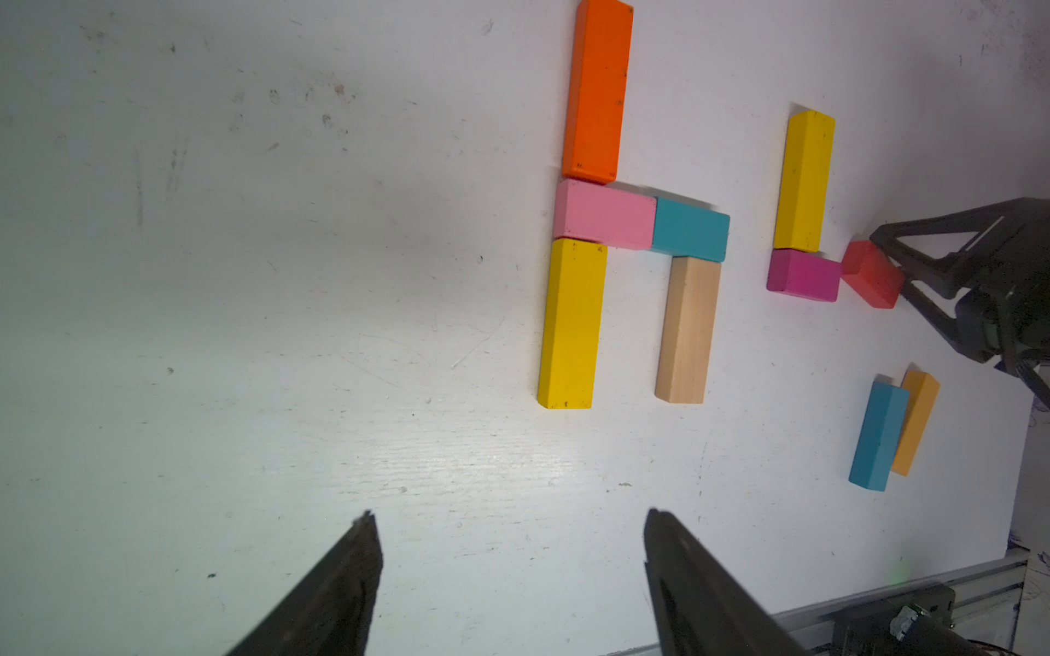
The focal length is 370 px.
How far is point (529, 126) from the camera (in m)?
0.199
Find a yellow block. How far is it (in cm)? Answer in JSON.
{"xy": [574, 288], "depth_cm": 20.3}
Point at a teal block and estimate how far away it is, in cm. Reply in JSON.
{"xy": [690, 230], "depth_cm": 22.6}
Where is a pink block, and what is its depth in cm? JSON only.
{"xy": [603, 215], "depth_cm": 20.3}
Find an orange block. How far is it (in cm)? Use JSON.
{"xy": [599, 171], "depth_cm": 20.2}
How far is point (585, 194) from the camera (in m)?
0.198
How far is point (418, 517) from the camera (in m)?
0.201
